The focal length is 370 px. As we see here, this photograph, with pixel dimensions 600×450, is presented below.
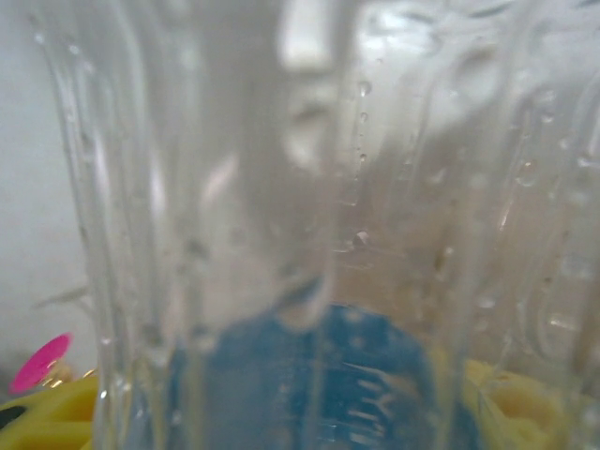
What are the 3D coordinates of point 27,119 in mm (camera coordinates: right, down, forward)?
(-278, -111, 373)

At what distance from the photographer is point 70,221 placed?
45.2 cm

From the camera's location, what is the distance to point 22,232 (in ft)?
1.55

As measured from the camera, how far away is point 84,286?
522mm

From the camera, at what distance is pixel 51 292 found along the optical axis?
1.770 feet

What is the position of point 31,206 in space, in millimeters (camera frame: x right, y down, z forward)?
(-326, -26, 444)

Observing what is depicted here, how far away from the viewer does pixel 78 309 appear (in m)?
0.56

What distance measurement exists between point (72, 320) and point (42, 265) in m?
0.11

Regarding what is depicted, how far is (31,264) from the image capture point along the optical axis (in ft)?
1.67

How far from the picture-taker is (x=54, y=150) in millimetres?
391

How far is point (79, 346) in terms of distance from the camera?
0.44 meters

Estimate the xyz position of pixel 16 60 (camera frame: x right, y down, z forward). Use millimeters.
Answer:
(-262, -155, 339)

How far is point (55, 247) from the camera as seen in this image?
0.48 m

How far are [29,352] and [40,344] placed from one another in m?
0.04
